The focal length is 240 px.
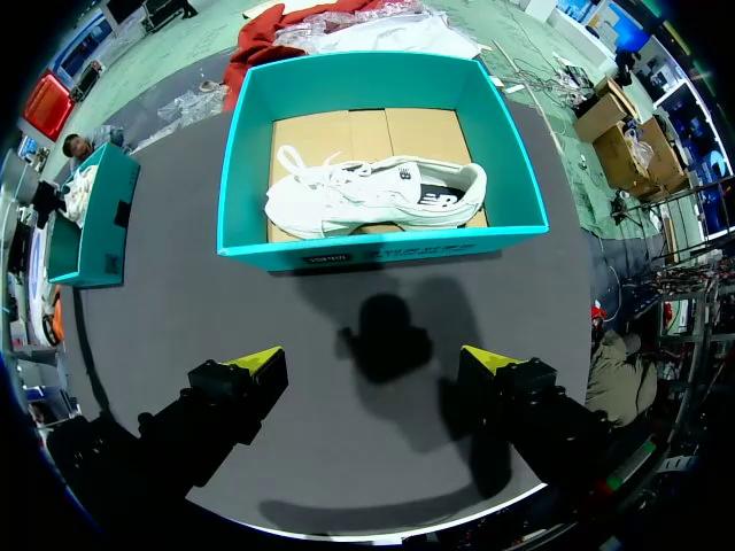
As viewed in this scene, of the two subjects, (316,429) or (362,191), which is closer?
(362,191)

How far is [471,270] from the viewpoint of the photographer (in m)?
0.361

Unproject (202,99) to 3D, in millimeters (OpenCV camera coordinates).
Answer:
(-1316, -1303, 1233)

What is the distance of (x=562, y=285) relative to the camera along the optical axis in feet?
1.200

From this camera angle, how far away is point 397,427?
0.323 meters

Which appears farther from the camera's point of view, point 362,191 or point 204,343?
point 204,343

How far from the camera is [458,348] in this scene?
1.129 ft

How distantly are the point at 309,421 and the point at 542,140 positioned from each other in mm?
743

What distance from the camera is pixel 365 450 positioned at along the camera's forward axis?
1.035 feet

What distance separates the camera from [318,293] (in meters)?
0.348

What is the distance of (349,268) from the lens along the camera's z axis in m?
0.354

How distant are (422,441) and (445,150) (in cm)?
49.8

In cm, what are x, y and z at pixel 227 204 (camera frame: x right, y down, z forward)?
(-15.3, -6.5, 22.5)

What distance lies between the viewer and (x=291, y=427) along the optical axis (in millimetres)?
316

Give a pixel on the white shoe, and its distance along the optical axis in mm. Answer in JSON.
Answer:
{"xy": [373, 195], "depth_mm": 255}

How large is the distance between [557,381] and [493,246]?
0.337 metres

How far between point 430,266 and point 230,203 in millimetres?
285

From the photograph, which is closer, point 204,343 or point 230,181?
point 230,181
